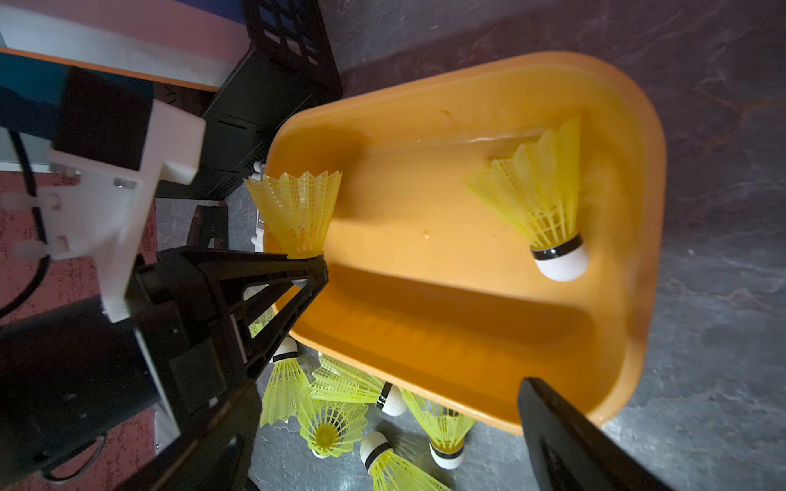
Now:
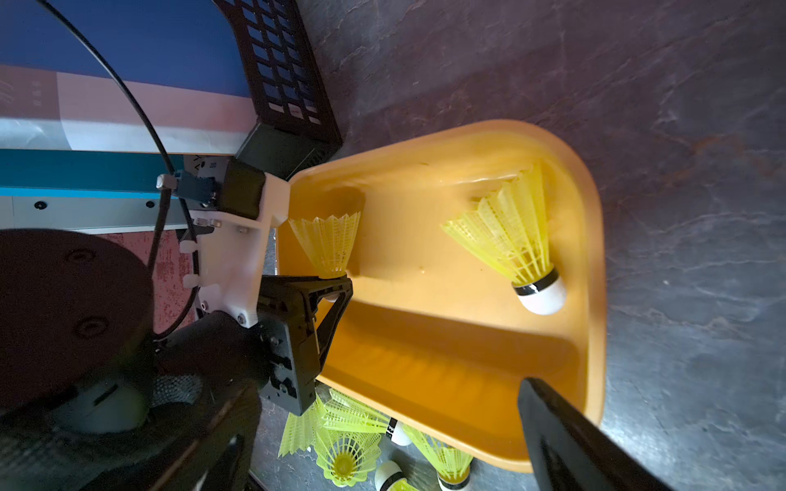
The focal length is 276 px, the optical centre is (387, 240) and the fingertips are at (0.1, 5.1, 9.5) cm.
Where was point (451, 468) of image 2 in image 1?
[450, 437]
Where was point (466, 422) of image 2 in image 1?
[473, 388]
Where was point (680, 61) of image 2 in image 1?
[737, 14]
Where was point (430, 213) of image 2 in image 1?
[441, 172]
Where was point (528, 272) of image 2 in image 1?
[553, 234]
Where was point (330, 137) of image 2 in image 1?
[330, 83]
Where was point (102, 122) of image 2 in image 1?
[51, 17]
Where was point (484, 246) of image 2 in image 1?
[511, 204]
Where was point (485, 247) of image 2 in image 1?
[512, 204]
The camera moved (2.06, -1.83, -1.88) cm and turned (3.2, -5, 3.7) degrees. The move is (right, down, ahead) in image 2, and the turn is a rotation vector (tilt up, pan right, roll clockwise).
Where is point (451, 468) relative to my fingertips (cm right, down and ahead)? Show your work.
Match in image 1: (450, 437)
Lens distortion: small
Corrected for the turn = (450, 437) rotated by (-3.2, 5, -3.7) degrees = (493, 461)
Parallax in x = 493 − 451 = 42 px
Pixels from centre = 493 − 387 = 106 px
Depth = (focal length × move right − pixels from centre × move ahead) / parallax = (276 × 2.06 − 106 × (-1.88)) / 42 = (568.56 − (-199.28)) / 42 = 767.84 / 42 = 18.3 cm
Right of the camera ≈ 4.3 cm
Down from the camera ≈ 14.2 cm
Offset = (right, down, depth) − fingertips = (4.3, 14.2, 18.3) − (0.1, 5.1, 9.5) = (4.2, 9.1, 8.8) cm
Between the fingers? no
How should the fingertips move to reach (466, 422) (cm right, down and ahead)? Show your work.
Match in image 1: (473, 388)
Lens distortion: small
Corrected for the turn = (473, 388) rotated by (-3.2, 5, -3.7) degrees = (514, 407)
Parallax in x = 514 − 466 = 48 px
Pixels from centre = 514 − 387 = 127 px
Depth = (focal length × move right − pixels from centre × move ahead) / parallax = (276 × 2.06 − 127 × (-1.88)) / 48 = (568.56 − (-238.76)) / 48 = 807.32 / 48 = 16.8 cm
Right of the camera ≈ 4.8 cm
Down from the camera ≈ 10.4 cm
Offset = (right, down, depth) − fingertips = (4.8, 10.4, 16.8) − (0.1, 5.1, 9.5) = (4.7, 5.3, 7.3) cm
Between the fingers? no
